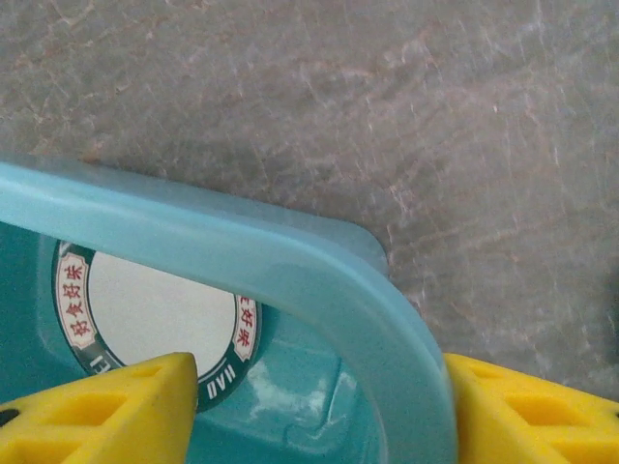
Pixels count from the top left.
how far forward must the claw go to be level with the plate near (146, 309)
6.5 inches
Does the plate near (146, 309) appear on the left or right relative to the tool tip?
left
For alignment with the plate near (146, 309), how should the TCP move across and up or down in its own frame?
left: 5.1 inches; down: 4.3 inches
